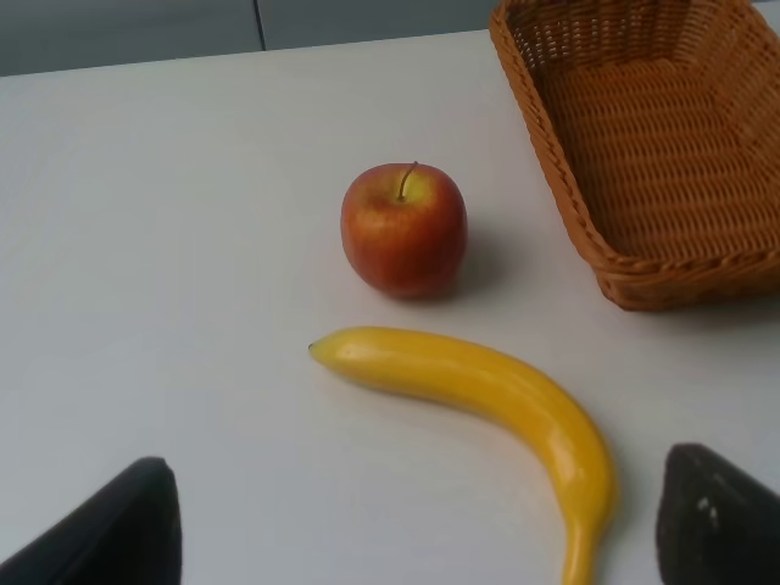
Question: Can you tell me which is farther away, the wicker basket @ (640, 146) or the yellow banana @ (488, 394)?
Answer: Comparing the yellow banana @ (488, 394) and the wicker basket @ (640, 146), the more distant object is the wicker basket.

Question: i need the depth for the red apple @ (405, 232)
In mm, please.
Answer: The red apple @ (405, 232) appears at a camera distance of 430 millimeters.

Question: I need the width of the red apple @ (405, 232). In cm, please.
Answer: In reality, the red apple @ (405, 232) is 7.7 centimeters wide.

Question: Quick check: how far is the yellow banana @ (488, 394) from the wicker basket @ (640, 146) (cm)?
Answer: Going straight from the yellow banana @ (488, 394) to the wicker basket @ (640, 146) covers 25.2 centimeters.

